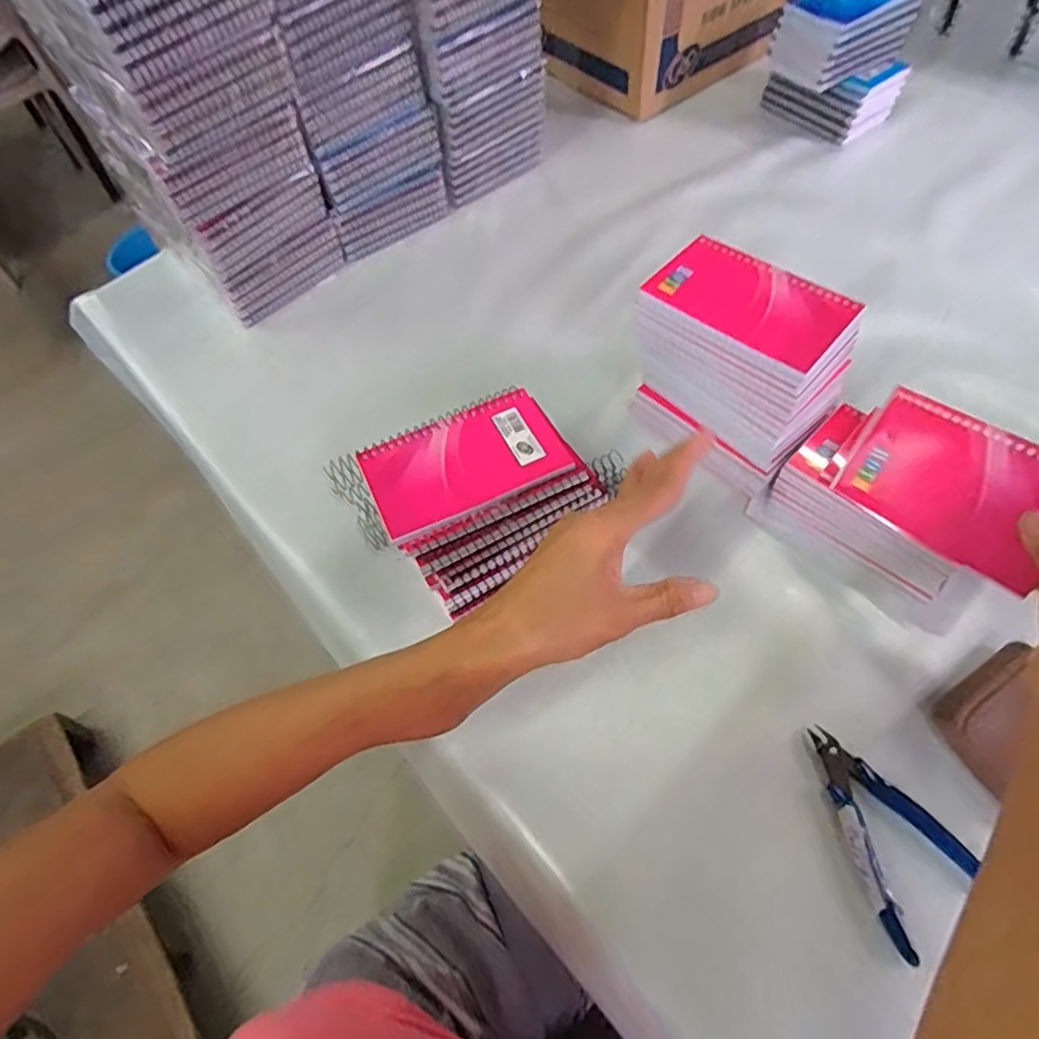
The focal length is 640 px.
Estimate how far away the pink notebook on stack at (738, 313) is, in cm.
43.8
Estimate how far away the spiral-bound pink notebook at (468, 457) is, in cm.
43.6
